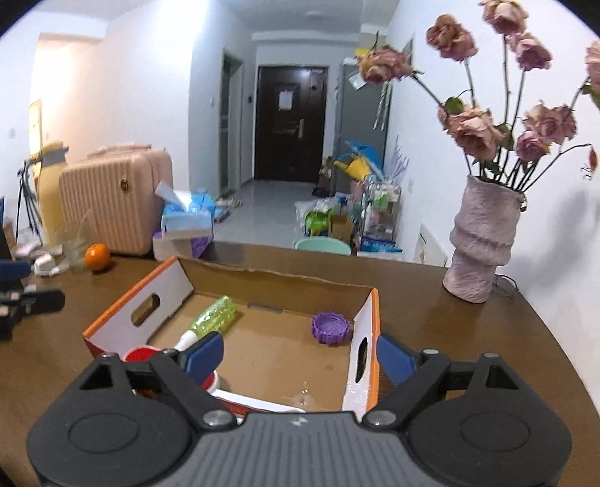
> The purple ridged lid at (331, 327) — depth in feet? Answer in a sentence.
In camera coordinates, the purple ridged lid at (331, 327) has a depth of 1.3 feet.
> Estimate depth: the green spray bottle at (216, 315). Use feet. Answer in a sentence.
Measured from the camera, the green spray bottle at (216, 315) is 1.2 feet away.
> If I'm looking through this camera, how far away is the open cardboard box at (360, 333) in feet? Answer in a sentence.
As far as I can tell, the open cardboard box at (360, 333) is 1.2 feet from the camera.
